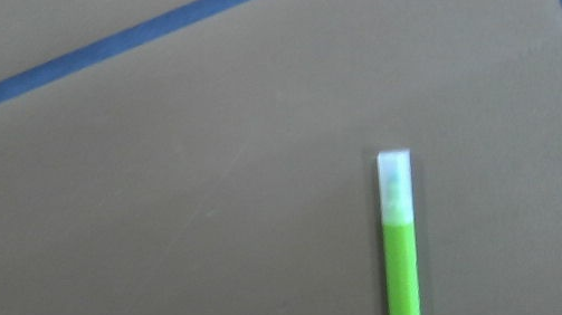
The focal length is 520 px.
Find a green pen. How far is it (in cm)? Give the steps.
Location: (402, 277)
Edges: (385, 279), (417, 277)
Apparent size = √((417 − 385)² + (279 − 277)²) = 32 px
Actual size ≈ 1.6 cm
Distance = focal length × actual size / apparent size = 520 × 1.6 / 32 = 26.0 cm
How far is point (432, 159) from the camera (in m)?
0.26
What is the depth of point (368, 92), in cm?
25.5
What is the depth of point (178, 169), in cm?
25.9
